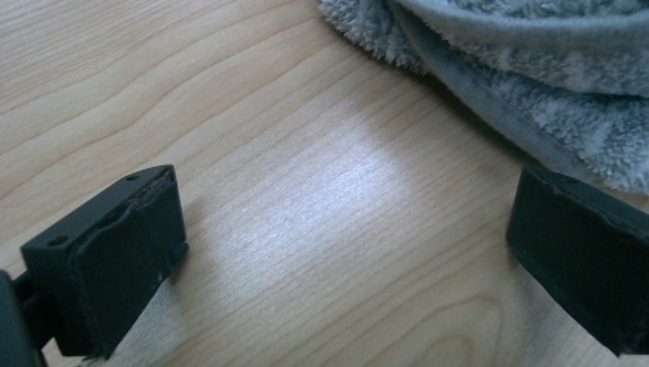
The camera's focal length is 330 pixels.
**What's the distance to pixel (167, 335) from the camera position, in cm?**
Roughly 8.7 centimetres from the viewpoint.

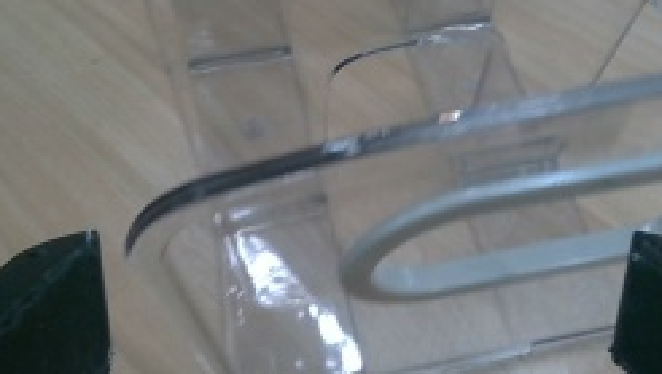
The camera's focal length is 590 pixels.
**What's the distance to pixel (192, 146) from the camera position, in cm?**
Roughly 25.1 centimetres from the viewpoint.

